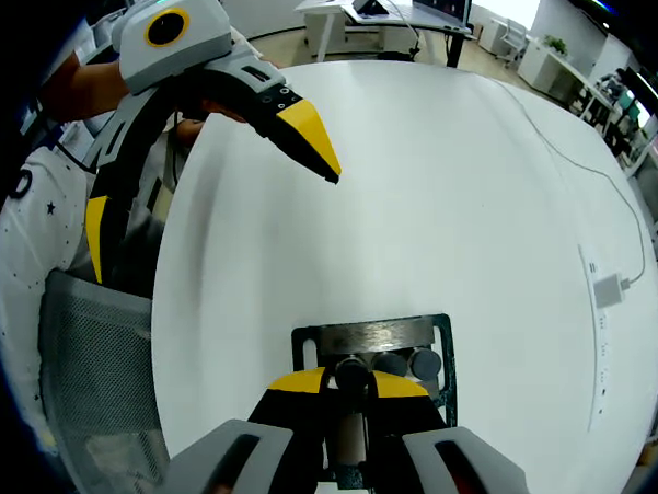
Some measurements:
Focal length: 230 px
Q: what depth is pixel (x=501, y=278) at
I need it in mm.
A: 187 mm
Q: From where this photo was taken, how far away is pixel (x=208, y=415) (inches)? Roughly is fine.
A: 6 in
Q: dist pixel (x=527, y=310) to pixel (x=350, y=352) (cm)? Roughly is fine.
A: 20 cm
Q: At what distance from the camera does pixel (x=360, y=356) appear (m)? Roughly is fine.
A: 0.14 m
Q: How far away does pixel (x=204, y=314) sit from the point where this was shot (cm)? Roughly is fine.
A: 20 cm
